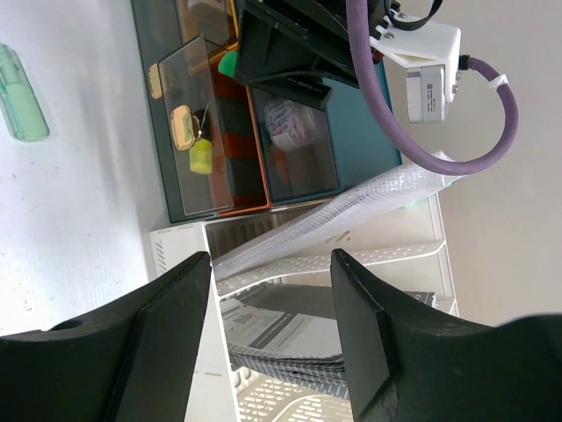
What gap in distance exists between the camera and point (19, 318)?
286 millimetres

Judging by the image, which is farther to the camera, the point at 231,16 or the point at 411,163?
the point at 231,16

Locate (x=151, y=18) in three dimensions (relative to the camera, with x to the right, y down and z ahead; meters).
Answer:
(-0.157, -0.232, 0.410)

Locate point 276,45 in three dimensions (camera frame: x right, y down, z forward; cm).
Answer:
(-0.5, -12.5, 25.6)

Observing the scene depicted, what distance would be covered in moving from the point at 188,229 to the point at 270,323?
6.05 inches

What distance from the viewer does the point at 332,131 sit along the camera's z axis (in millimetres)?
306

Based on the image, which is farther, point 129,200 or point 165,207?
point 165,207

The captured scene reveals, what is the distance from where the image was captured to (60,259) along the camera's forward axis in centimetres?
31.9

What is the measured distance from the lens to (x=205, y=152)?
0.36 m

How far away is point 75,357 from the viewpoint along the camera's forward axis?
0.05 meters

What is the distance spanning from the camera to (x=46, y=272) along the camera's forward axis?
0.31 metres

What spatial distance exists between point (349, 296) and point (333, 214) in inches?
7.49

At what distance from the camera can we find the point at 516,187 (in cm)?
48.0

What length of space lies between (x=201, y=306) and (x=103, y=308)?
0.153 ft

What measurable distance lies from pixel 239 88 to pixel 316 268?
23.7cm

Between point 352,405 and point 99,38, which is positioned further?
point 99,38

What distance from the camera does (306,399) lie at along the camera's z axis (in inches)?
21.80

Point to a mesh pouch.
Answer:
[351, 207]
